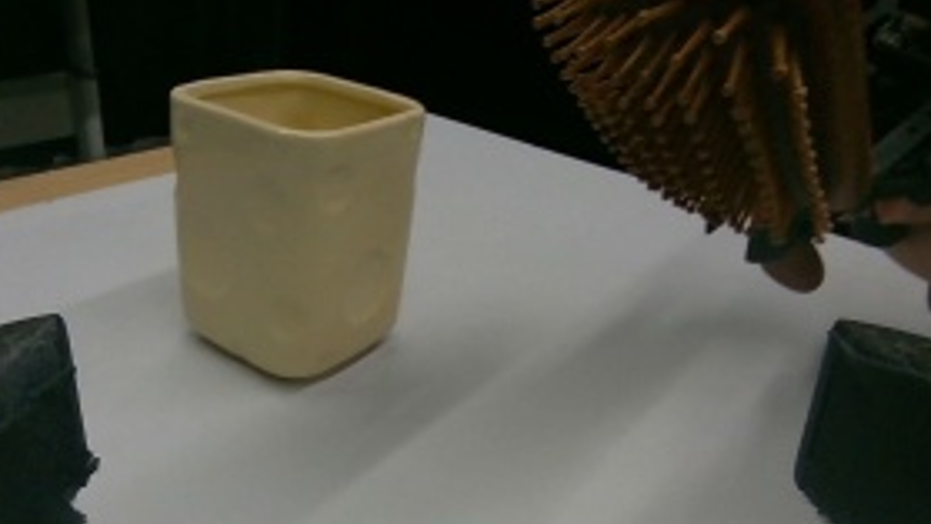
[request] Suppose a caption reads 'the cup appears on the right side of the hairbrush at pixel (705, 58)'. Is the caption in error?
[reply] yes
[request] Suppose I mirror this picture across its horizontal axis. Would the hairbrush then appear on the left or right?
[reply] right
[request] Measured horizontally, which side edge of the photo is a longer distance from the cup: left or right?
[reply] right
